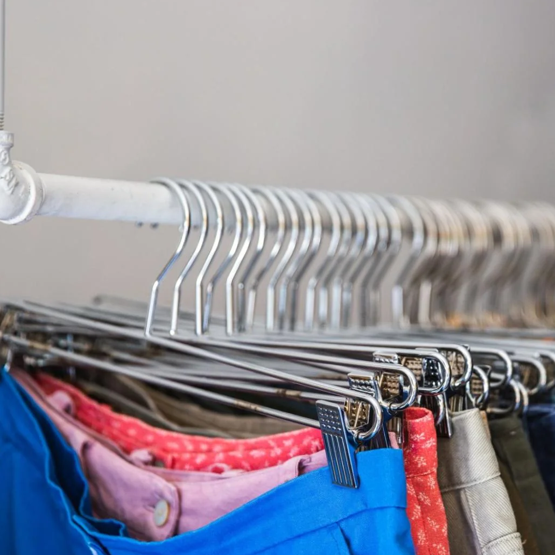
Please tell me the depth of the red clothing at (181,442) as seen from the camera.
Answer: Around 117.2 centimetres.
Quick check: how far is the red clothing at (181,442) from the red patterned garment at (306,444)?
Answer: Around 13.3 centimetres.
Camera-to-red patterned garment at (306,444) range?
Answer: Around 109.0 centimetres.
